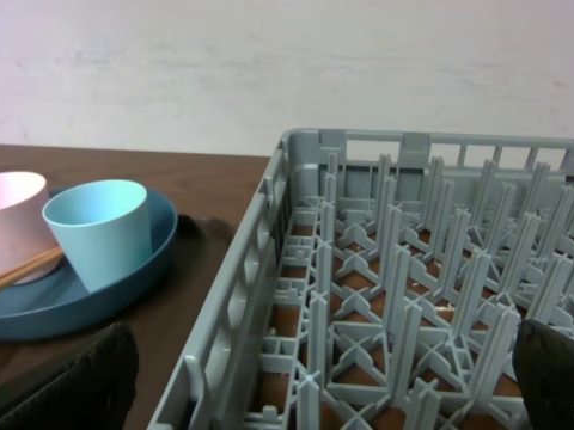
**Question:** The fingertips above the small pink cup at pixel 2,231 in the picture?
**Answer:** no

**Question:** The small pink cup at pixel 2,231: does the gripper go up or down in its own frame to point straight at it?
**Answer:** down

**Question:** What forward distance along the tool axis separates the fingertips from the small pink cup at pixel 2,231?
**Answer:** 20.1 cm

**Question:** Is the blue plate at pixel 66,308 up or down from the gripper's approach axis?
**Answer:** down

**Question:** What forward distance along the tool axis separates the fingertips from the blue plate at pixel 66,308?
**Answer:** 14.8 cm

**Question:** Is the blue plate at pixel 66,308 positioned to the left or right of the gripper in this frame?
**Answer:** left

